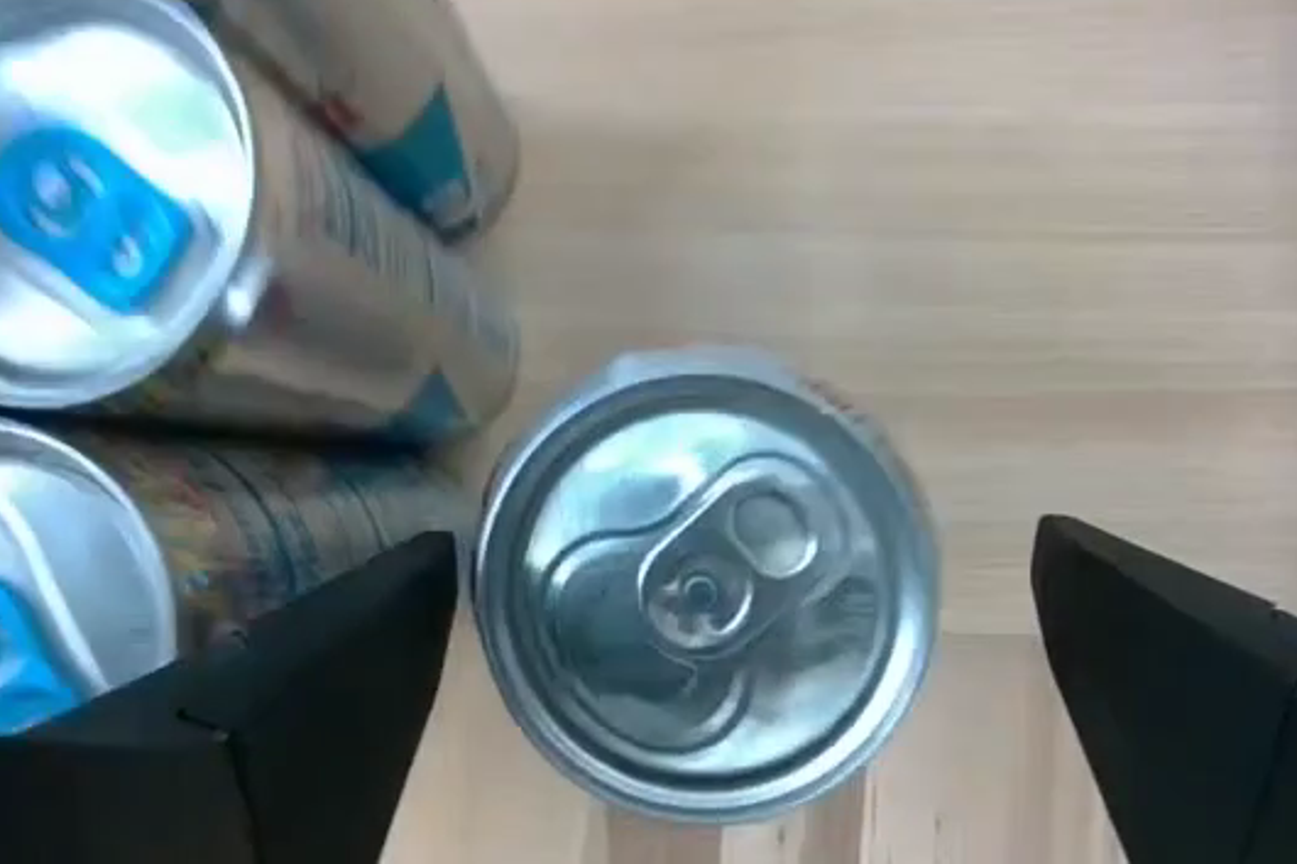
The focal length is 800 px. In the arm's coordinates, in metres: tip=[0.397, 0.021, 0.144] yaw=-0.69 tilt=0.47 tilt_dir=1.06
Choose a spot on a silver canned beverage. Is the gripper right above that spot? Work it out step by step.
Silver canned beverage: at (701, 583)
Where the gripper would land: (716, 568)
Error right in the image ≈ -0.002 m
Error up in the image ≈ -0.001 m
Image right, in the arm's axes = (cos(yaw), sin(yaw)) = (cos(-0.69), sin(-0.69)) = (0.771, -0.637)
Image up, in the arm's axes = (-sin(yaw), cos(yaw)) = (0.637, 0.771)
Move = error right * image right + error up * image up = -0.002 * (0.771, -0.637) + (-0.001) * (0.637, 0.771) = (-0.002, 0.001) m
Goal = tip + move = (0.397, 0.021) + (-0.002, 0.001) = (0.395, 0.022) m
Length of the move = sqrt((-0.002)^2 + 0.001^2) = 0.002 m
Lined up (within 0.02 m)? 0.002 < 0.02, so yes
